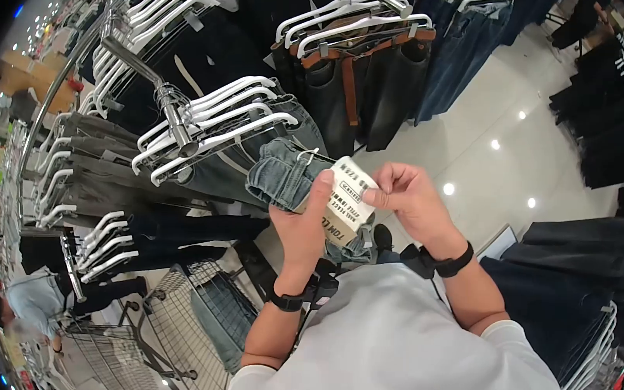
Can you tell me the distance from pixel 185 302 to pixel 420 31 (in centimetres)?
147.8

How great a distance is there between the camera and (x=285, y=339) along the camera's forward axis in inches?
13.19

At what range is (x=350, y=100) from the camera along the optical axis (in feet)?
2.52

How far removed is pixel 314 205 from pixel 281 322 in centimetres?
20.4

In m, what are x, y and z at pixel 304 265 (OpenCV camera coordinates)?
(-0.009, 0.087, 0.284)

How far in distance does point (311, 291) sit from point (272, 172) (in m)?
0.19

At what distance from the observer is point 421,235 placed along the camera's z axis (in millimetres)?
277

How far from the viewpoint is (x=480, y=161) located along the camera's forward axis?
4.537 ft

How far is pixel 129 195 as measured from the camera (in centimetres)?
79.8

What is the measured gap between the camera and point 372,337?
0.812ft

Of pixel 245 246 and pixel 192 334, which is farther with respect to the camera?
pixel 245 246

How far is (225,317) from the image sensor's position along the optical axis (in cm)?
76.0

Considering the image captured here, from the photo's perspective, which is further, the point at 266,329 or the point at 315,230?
the point at 266,329

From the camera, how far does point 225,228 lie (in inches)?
57.68

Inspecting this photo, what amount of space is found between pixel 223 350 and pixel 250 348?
809mm

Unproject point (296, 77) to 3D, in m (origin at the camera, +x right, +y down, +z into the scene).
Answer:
(-0.048, -0.340, 0.634)

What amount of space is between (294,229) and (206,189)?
501 mm

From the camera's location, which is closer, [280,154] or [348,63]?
[280,154]

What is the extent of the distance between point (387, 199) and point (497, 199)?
1.60 metres

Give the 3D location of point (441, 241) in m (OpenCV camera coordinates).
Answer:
(0.165, 0.058, 0.268)

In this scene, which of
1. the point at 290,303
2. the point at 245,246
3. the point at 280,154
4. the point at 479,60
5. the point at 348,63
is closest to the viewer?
the point at 280,154

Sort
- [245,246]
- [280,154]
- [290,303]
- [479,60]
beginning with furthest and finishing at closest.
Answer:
[245,246]
[479,60]
[290,303]
[280,154]

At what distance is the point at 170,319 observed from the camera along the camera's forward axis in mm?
862
